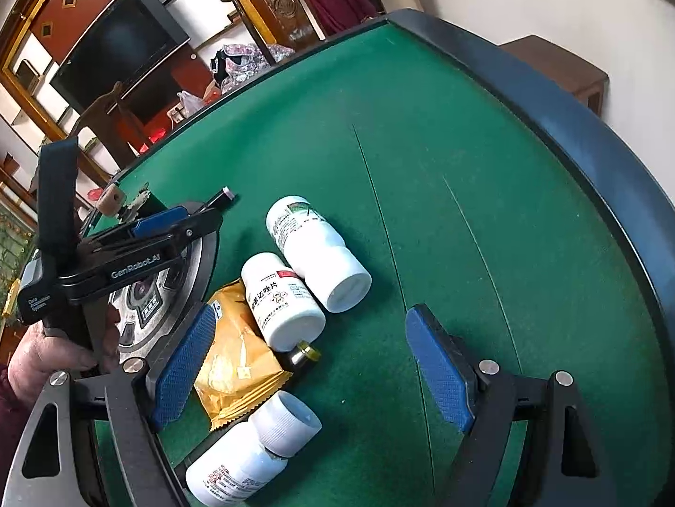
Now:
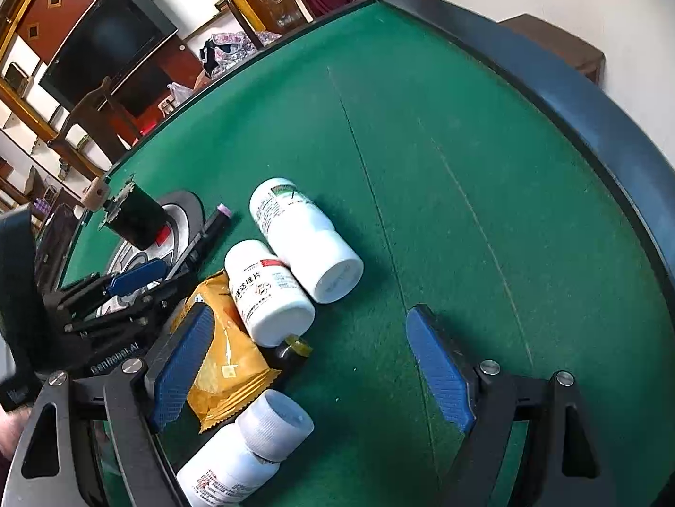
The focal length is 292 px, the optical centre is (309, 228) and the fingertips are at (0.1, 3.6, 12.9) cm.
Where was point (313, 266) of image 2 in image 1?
[326, 279]
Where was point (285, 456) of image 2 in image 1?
[294, 452]
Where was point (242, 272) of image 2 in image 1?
[259, 281]
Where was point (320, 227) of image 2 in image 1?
[333, 243]
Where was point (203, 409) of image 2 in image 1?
[215, 408]
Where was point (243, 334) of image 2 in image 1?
[258, 338]
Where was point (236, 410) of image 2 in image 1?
[248, 410]
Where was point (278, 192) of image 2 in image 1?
[294, 209]
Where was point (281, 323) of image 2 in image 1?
[294, 329]
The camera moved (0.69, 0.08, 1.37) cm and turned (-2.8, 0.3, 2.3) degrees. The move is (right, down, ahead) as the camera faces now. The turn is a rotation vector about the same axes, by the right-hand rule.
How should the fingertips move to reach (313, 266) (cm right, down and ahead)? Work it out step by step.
Match in image 1: (326, 279)
Lens distortion: small
With the camera's turn undone = (326, 279) rotated by (2.8, -0.3, -2.3) degrees = (326, 264)
Parallax in x = 326 - 313 = 13 px
Pixels from centre = 326 - 309 = 17 px
Depth = (focal length × move right - pixels from centre × move ahead) / parallax = (292 × 0.69 - 17 × 1.37) / 13 = (201.48 - 23.29) / 13 = 178.19 / 13 = 13.7 cm
Right of the camera = (x - centre x) × depth / focal length = (313 - 309) × 13.7 / 292 = 0.2 cm
Down from the camera = (y - centre y) × depth / focal length = (266 - 228) × 13.7 / 292 = 1.8 cm
Offset = (right, down, depth) - fingertips = (0.2, 1.8, 13.7) - (0.1, 3.6, 12.9) = (0.1, -1.8, 0.8) cm
Between the fingers? maybe
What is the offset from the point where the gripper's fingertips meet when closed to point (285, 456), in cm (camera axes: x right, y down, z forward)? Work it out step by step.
Match in image 1: (294, 452)
Lens distortion: noticeable, but triangulation still works here
With the camera's turn undone = (294, 452) rotated by (2.8, -0.3, -2.3) degrees = (301, 431)
Parallax in y = 431 - 456 = -25 px
Pixels from centre = 431 - 228 = 203 px
Depth = (focal length × move down - pixels from centre × move ahead) / parallax = (292 × 0.08 - 203 × 1.37) / (-25) = (23.36 - 278.11) / (-25) = -254.75 / (-25) = 10.2 cm
Right of the camera ≈ -1.1 cm
Down from the camera ≈ 10.3 cm
Offset = (right, down, depth) - fingertips = (-1.1, 10.3, 10.2) - (0.1, 3.6, 12.9) = (-1.2, 6.7, -2.7) cm
Between the fingers? no
